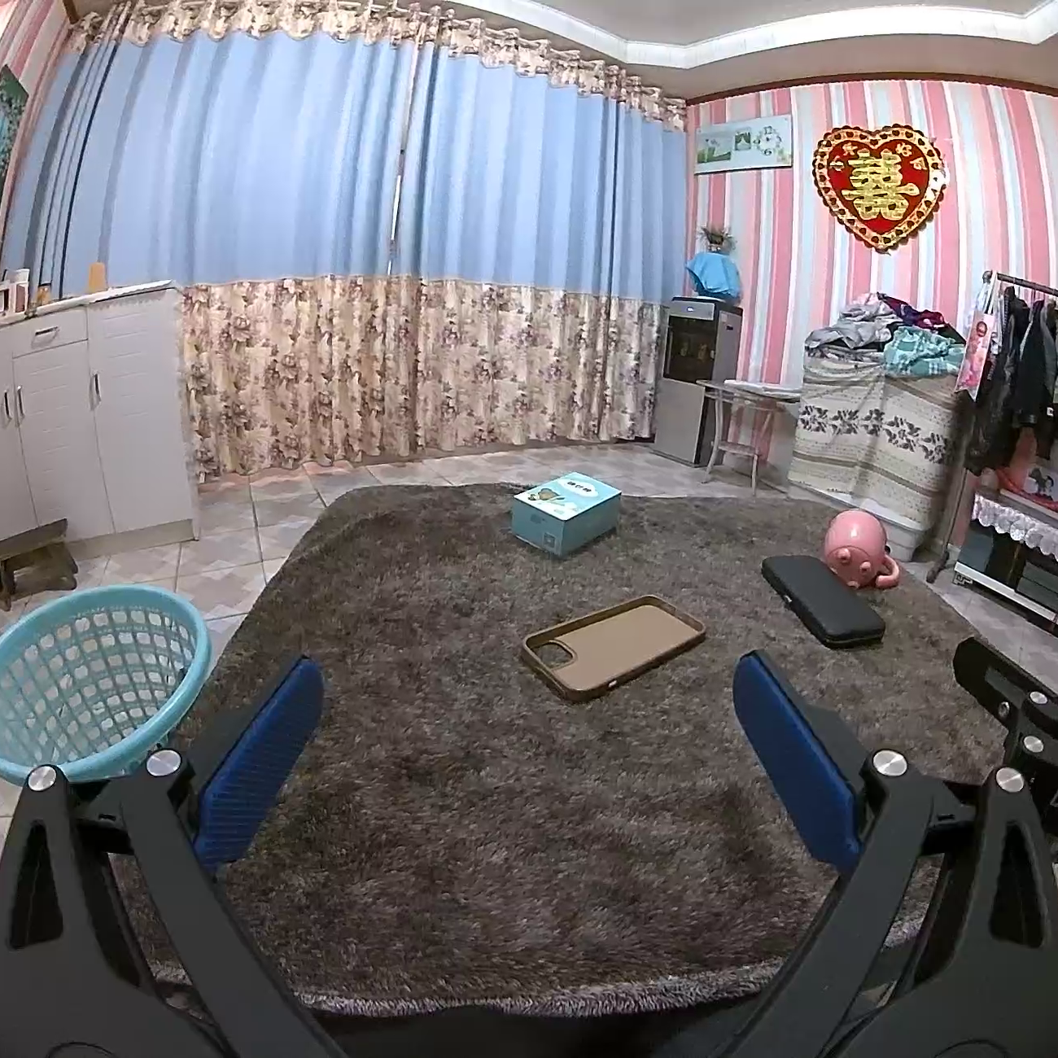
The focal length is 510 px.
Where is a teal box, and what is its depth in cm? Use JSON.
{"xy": [563, 512], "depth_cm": 51.1}
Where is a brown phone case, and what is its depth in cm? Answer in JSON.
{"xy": [613, 644], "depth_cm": 38.2}
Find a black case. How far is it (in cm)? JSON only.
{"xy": [839, 618], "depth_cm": 39.4}
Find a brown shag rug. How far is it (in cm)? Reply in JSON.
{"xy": [473, 835], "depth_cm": 22.0}
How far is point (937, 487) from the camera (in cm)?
164.7
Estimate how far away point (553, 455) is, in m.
2.871
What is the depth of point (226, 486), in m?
2.054
